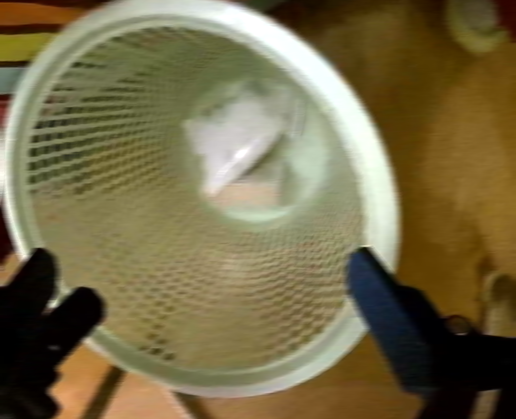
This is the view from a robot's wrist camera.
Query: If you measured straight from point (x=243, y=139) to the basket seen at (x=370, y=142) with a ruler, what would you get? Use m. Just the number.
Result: 0.25
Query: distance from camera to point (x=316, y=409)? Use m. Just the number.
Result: 0.53
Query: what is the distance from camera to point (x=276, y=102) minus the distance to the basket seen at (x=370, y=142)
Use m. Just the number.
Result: 0.22
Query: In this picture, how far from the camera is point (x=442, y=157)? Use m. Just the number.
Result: 0.38
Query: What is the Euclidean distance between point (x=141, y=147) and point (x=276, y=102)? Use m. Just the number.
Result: 0.15
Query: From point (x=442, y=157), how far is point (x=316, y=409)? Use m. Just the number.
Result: 0.44
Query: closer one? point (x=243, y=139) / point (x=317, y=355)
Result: point (x=317, y=355)
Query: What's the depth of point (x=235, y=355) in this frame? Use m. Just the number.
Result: 0.24
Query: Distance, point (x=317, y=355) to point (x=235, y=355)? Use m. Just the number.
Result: 0.07
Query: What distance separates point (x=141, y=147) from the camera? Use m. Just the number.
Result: 0.35
